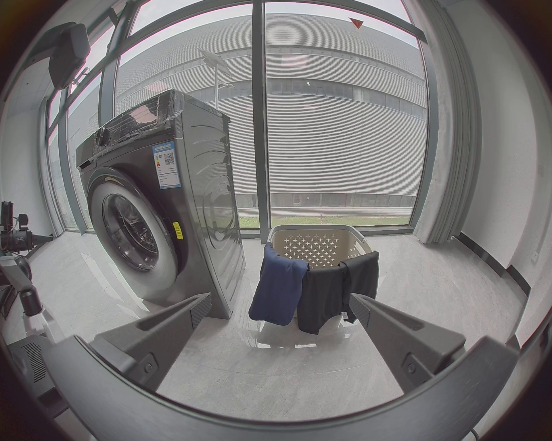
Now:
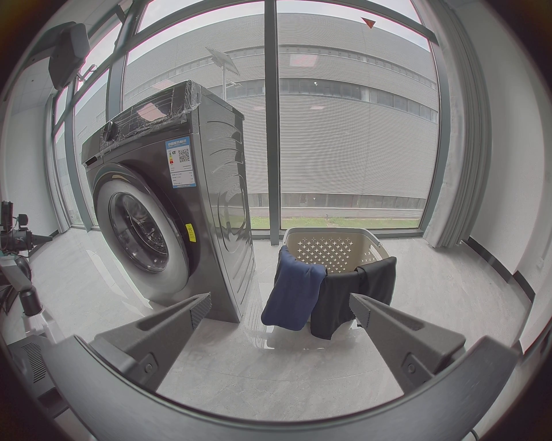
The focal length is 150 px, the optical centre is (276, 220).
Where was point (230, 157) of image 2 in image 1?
[215, 159]
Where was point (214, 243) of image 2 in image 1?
[201, 241]
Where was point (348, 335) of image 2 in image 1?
[335, 330]
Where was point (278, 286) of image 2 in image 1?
[262, 281]
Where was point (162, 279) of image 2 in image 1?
[154, 278]
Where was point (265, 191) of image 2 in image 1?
[256, 191]
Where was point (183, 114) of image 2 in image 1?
[167, 121]
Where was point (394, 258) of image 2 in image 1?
[376, 253]
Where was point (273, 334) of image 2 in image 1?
[263, 330]
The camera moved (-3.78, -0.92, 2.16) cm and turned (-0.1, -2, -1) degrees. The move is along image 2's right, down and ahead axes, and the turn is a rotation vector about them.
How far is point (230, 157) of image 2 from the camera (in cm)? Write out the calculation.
In image 1: (215, 159)
Lens distortion: too large to triangulate
Depth by eye ≈ 46.9 cm
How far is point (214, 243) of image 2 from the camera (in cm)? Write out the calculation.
In image 1: (201, 241)
Lens distortion: small
Without the rotation = (201, 241) rotated by (0.1, 2, 1) degrees = (207, 239)
Disparity in x = 207 - 214 = -7 px, too small to triangulate
Depth by eye ≈ 38.3 cm
